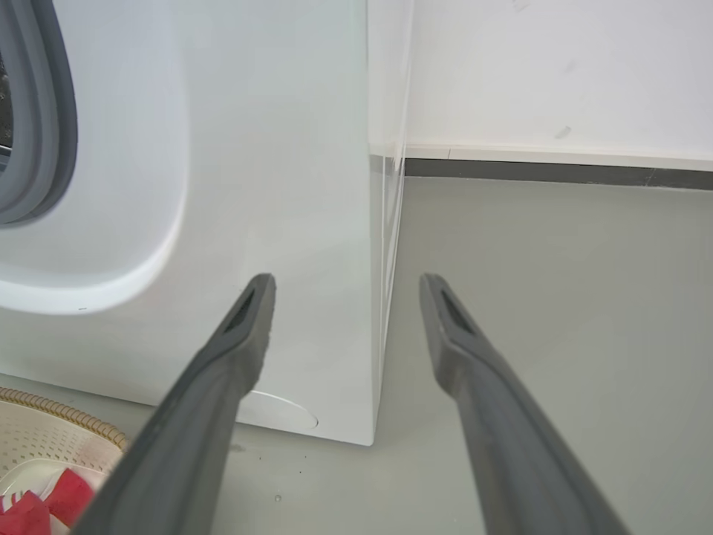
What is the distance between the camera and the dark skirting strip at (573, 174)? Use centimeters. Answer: It's roughly 76.8cm from the lens.
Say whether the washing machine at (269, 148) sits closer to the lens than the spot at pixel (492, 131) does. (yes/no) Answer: Yes
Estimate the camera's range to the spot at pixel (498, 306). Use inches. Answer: Close to 22.8in.
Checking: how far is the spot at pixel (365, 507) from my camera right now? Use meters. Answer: Somewhere near 0.398m.
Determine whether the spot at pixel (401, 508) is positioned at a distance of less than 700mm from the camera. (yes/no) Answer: Yes
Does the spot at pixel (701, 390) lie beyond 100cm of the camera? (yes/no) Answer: No
